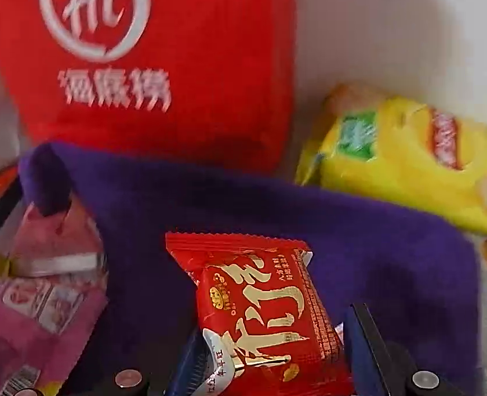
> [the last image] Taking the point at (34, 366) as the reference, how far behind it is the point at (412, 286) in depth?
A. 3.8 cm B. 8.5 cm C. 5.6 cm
C
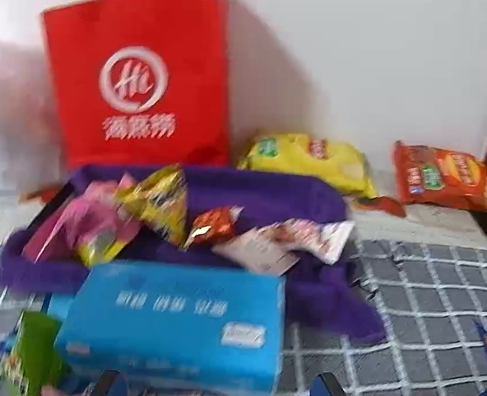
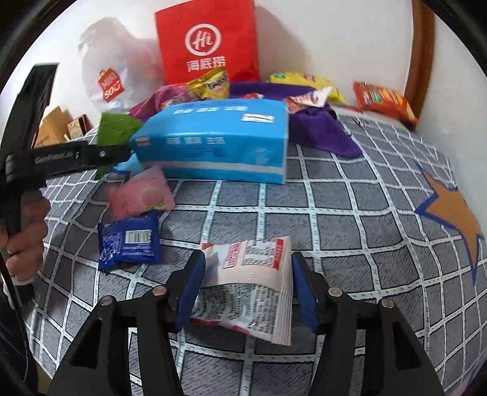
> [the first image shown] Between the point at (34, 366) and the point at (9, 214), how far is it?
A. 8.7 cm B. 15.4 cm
B
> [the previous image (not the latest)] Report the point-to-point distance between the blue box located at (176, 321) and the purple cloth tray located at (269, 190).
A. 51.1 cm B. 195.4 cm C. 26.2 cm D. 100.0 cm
C
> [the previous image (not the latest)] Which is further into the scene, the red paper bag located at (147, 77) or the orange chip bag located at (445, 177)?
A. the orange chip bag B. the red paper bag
A
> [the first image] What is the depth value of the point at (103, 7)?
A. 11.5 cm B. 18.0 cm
B
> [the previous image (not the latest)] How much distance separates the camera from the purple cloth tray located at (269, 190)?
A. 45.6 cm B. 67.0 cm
A
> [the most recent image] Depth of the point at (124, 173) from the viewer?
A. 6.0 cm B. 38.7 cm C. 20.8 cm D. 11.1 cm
C
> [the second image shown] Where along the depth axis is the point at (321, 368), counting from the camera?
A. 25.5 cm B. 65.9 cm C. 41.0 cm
A
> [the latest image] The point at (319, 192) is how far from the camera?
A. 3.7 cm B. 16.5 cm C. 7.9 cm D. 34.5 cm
B
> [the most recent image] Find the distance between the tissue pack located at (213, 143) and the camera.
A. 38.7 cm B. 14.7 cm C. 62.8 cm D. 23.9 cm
B
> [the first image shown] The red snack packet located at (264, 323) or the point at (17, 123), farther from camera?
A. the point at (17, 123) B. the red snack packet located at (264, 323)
A
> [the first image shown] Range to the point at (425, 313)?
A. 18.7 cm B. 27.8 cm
A
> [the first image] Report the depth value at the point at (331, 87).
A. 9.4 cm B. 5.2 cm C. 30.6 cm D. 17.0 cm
C
